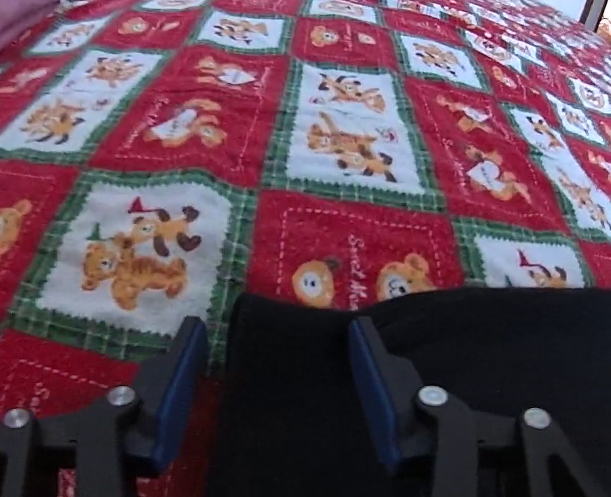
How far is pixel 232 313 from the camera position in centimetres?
12.9

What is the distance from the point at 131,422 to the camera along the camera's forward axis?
0.217ft

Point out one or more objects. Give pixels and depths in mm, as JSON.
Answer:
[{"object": "pants", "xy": [495, 394], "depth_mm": 122}]

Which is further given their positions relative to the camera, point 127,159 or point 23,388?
point 127,159

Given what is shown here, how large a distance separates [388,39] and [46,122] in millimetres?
316

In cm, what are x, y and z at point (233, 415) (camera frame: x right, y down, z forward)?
(-2.2, 5.3, 10.7)

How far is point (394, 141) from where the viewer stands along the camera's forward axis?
21.2 centimetres

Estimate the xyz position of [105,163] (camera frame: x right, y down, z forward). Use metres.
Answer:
(-0.104, -0.044, 0.168)

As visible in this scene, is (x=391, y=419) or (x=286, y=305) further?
(x=286, y=305)

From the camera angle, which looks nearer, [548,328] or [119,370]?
[119,370]

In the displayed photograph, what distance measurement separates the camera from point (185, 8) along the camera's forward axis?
0.322 m

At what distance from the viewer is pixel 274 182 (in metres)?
0.176

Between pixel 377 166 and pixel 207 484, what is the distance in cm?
17.0

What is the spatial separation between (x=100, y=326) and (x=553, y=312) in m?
0.198

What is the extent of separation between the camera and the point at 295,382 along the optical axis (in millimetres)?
117

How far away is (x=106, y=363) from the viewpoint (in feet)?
0.363

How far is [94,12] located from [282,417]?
0.458 meters

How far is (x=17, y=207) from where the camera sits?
14.2cm
